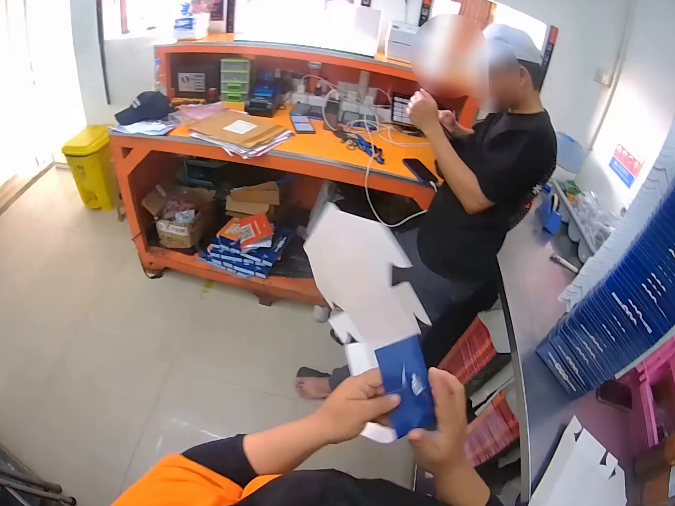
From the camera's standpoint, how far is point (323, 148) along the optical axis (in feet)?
3.80

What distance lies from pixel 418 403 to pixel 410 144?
44.07 inches

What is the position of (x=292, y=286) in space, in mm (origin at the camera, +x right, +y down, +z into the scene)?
(-231, 174, 1681)

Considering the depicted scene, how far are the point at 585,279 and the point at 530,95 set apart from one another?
547mm

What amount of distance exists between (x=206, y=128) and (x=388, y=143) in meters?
0.71

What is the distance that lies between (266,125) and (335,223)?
968 millimetres

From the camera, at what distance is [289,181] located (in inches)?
68.11

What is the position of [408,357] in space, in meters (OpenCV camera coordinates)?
(0.079, 0.115, 0.341)

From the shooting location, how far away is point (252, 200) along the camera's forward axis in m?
1.79

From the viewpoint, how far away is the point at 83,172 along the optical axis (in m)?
1.84

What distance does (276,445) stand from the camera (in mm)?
305

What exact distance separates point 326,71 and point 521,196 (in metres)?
1.10

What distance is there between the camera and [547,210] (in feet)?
3.69

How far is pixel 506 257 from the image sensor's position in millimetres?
889

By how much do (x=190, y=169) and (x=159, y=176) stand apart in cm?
27.1

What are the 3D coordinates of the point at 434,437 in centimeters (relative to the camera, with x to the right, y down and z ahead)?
(10.8, 19.5, 29.8)

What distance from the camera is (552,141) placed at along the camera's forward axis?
75.8cm

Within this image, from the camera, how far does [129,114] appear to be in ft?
3.65
